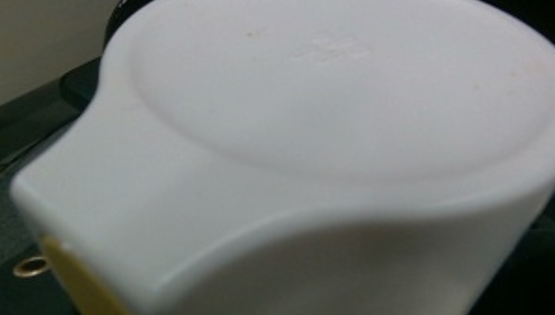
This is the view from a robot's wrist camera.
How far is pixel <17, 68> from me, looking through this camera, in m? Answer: 1.15m
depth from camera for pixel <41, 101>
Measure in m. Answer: 1.46m
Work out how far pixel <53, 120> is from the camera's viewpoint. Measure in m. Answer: 1.45m
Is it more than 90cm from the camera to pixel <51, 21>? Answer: yep
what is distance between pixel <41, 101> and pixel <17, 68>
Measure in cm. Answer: 34cm
